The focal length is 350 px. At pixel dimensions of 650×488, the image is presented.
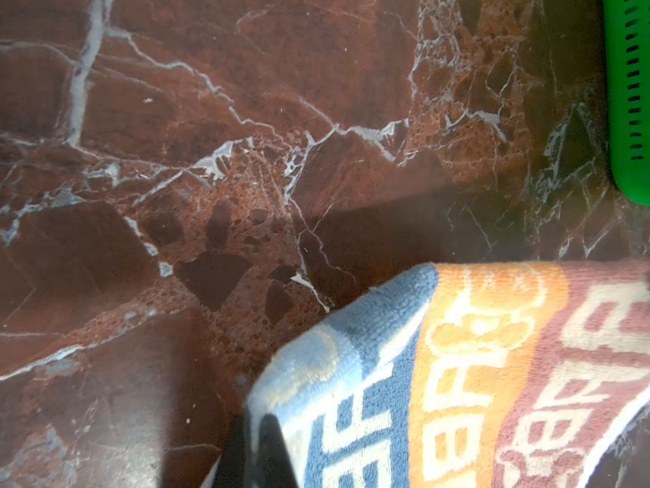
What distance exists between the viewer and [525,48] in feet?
0.80

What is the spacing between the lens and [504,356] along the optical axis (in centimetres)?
20.5

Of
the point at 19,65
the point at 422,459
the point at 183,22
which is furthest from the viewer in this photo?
the point at 422,459

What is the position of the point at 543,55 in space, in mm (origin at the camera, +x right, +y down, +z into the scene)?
(135, -113, 252)

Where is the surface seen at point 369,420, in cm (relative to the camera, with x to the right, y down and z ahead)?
(2.0, 8.1, 18.2)

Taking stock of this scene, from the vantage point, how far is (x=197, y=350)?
142 mm

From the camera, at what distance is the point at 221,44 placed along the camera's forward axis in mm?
139

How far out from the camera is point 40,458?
0.11 metres

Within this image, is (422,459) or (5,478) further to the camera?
(422,459)

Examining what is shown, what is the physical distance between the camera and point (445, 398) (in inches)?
8.08

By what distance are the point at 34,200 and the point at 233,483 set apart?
0.359 feet

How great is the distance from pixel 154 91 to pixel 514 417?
24.8 cm

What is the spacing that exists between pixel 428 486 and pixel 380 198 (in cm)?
15.2

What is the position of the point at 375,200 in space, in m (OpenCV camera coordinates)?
(0.024, -0.021, 0.188)

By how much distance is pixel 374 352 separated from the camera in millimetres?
134

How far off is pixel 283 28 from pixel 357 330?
12.5cm

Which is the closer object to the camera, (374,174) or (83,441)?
(83,441)

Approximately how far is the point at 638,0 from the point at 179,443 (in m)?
0.35

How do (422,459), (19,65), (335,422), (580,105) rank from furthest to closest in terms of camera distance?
(580,105)
(422,459)
(335,422)
(19,65)

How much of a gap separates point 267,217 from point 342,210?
0.132 feet

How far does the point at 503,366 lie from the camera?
20.9 cm

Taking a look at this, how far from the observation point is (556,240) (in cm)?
27.3

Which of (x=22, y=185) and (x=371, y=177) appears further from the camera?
(x=371, y=177)
